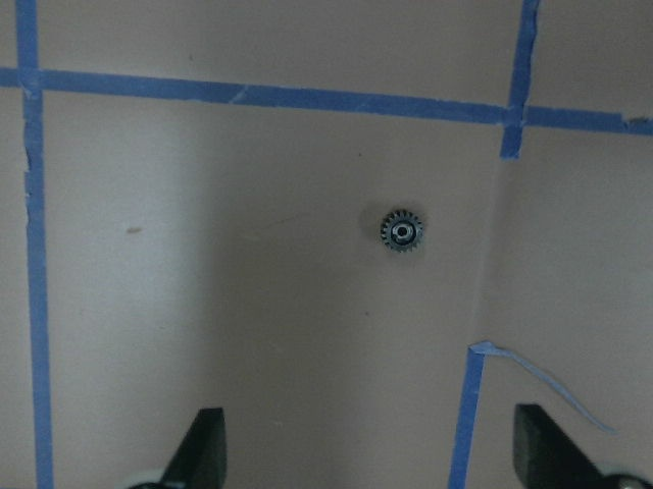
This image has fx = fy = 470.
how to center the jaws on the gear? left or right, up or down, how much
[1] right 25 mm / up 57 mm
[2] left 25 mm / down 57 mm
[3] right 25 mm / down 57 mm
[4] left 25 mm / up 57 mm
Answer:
1
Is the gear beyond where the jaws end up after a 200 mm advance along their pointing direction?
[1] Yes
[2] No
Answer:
2
